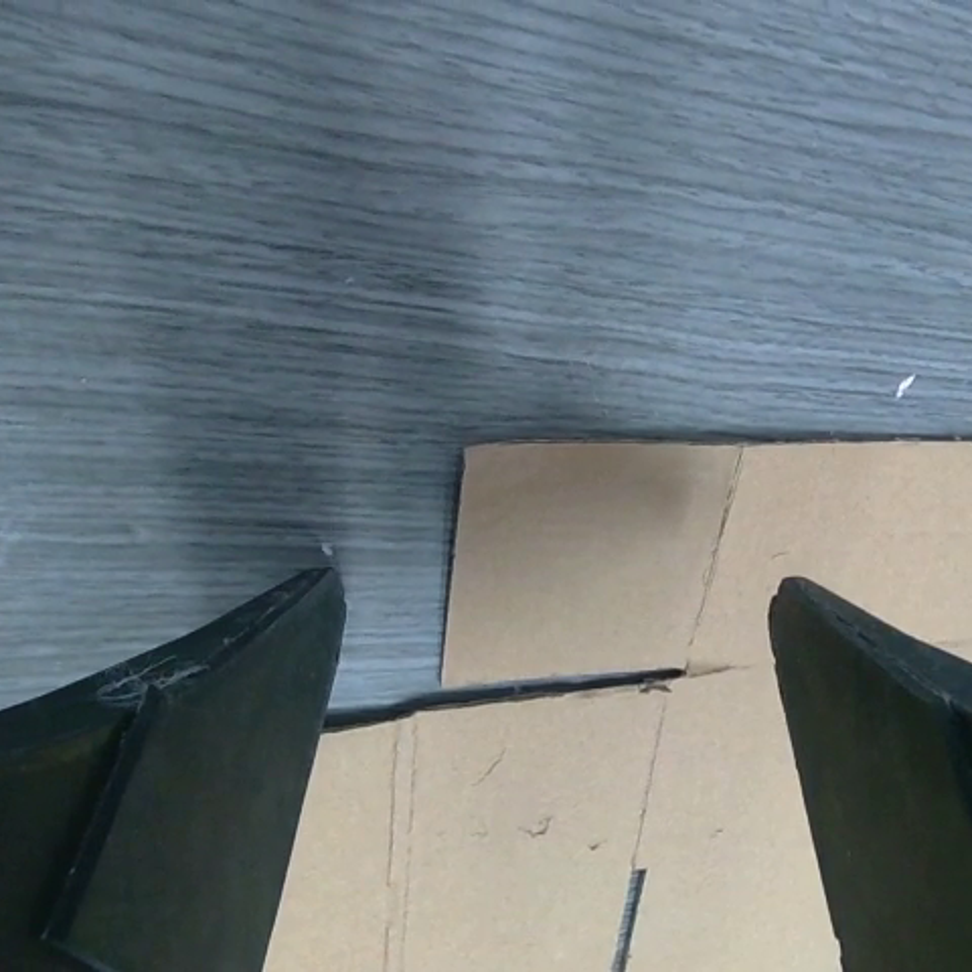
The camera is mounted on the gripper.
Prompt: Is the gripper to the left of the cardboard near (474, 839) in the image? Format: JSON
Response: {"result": false}

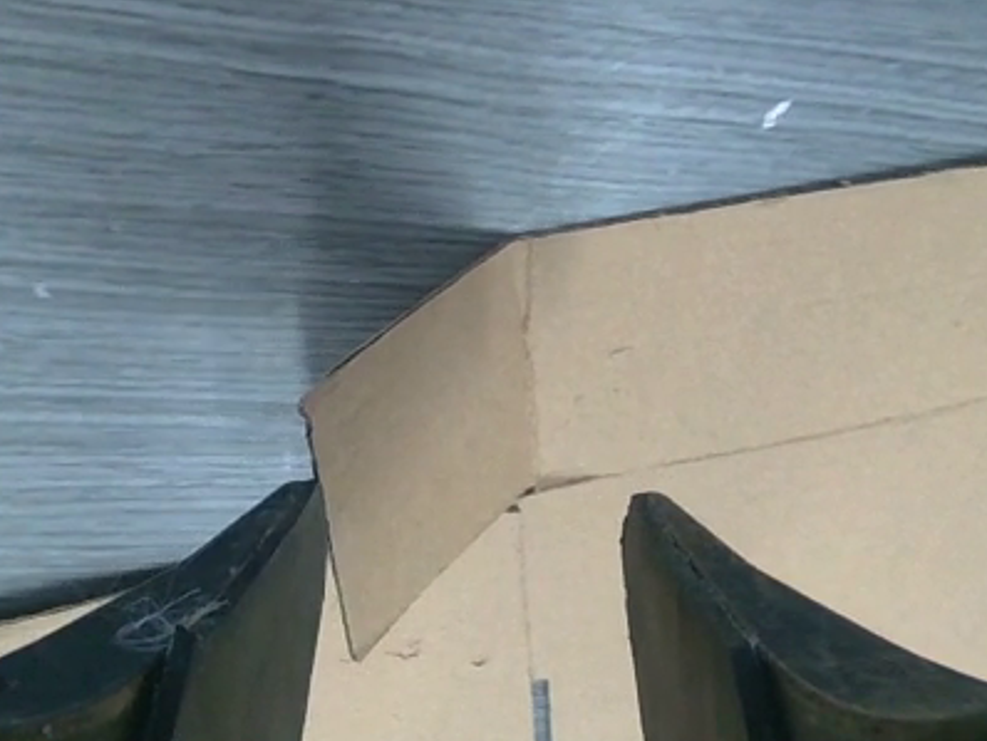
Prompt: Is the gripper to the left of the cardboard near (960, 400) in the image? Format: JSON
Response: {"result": true}

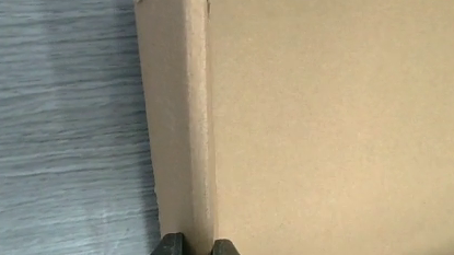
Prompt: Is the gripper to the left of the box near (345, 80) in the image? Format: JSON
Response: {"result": true}

